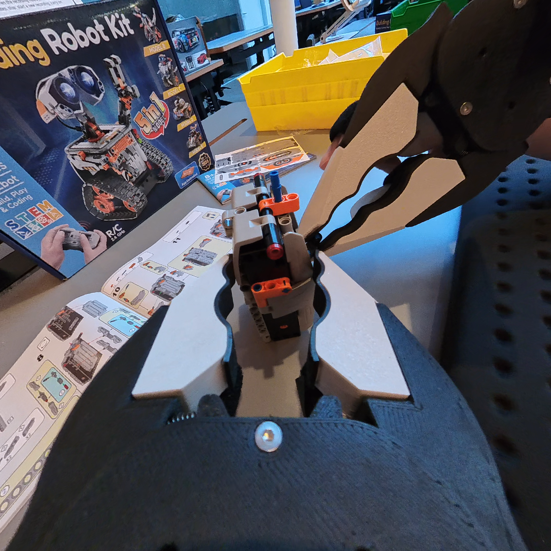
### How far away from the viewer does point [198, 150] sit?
The camera is 41.6 cm from point [198, 150].

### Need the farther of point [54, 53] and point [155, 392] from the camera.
Farther: point [54, 53]

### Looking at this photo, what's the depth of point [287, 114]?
About 48.0 cm from the camera.

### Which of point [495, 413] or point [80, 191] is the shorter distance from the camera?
Point [495, 413].

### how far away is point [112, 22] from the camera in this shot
Looks like 26.7 cm.

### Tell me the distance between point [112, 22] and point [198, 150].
Roughly 17.1 cm.

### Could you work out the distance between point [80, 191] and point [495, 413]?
roughly 44.1 cm

